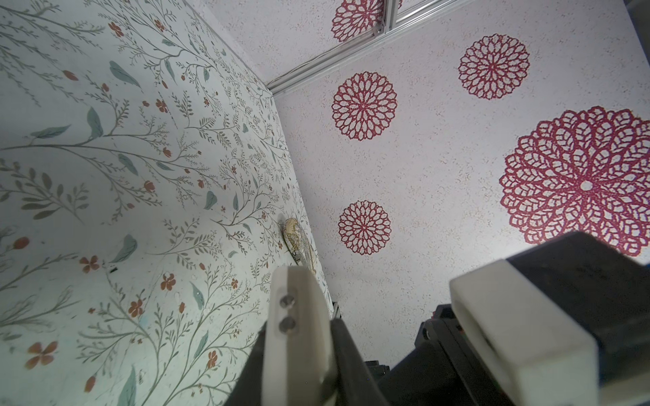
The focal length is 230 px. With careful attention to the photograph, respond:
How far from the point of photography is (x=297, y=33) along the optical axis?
2.089ft

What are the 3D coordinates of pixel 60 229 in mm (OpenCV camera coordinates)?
(-175, 19, 162)

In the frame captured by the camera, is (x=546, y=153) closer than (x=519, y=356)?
No

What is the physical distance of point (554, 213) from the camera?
617mm

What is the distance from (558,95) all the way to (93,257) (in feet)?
3.255

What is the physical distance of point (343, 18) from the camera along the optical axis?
2.071 ft

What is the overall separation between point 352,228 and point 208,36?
2.024 ft

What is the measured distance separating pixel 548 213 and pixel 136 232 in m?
0.918

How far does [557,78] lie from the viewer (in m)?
0.607

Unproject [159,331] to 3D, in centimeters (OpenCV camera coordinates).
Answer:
(-13.2, 11.1, 20.7)

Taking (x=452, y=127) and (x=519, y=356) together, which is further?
(x=452, y=127)

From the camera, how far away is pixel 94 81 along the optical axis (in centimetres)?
21.6

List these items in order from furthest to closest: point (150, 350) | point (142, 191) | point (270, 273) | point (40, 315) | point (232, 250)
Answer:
point (270, 273) > point (232, 250) > point (142, 191) > point (150, 350) > point (40, 315)

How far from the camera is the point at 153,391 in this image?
188mm

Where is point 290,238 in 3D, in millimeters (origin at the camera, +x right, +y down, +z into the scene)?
(-34, 78, 506)

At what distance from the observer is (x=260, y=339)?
0.071 m

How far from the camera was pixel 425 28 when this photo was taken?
69.0 centimetres

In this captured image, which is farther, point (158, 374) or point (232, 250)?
point (232, 250)

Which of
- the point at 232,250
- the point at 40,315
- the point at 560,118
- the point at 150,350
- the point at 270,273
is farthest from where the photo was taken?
the point at 560,118

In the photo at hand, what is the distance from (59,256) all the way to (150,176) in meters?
0.105

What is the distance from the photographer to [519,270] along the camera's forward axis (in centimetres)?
7.5

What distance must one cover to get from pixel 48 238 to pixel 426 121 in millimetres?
811

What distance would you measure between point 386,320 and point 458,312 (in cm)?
76.4
